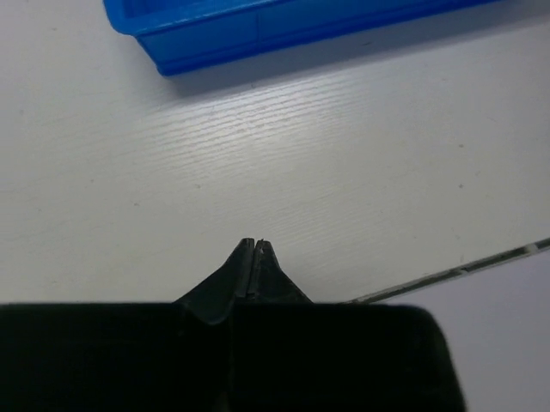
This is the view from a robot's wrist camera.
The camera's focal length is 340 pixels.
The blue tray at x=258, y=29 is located 0.17 m from the end effector's fingertips.
